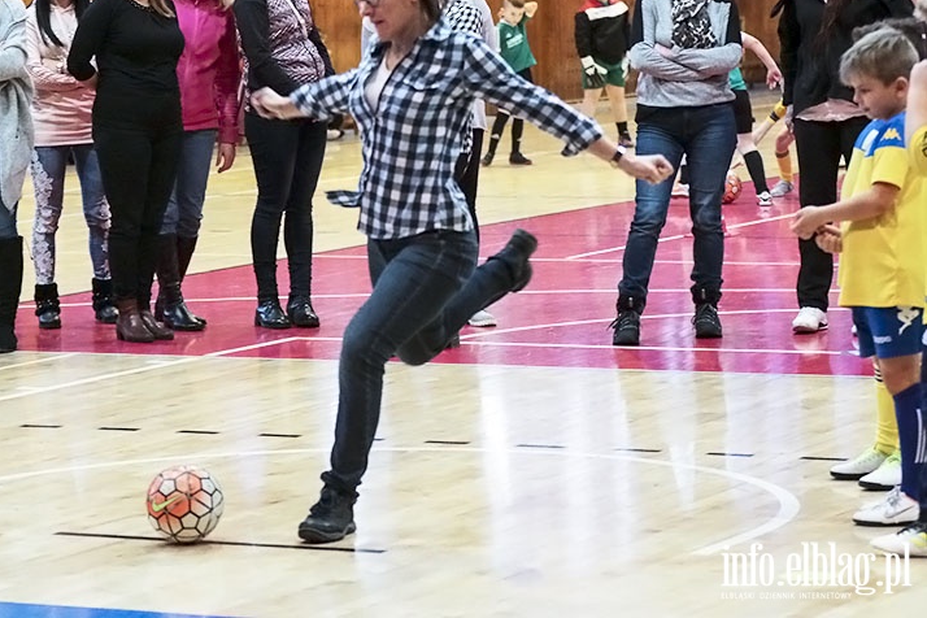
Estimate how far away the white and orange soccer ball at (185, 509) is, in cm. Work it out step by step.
Edges: (146, 504), (223, 504)
Real size ≈ 21.6 cm
Size in the image = 223 − 146 = 77 px
Focal length ≈ 1970 px
Depth = focal length × real size / size in the image = 1970 × 21.6 / 77 = 552.6 cm
